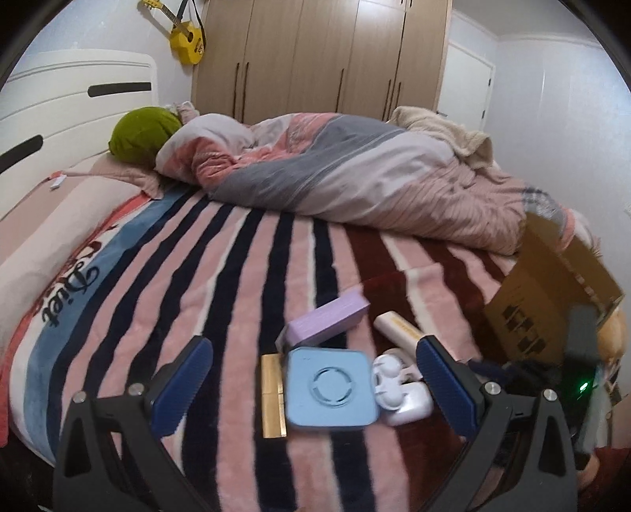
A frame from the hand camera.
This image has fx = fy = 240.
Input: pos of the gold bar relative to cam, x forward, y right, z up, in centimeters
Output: (19.6, -3.8, -11.9)
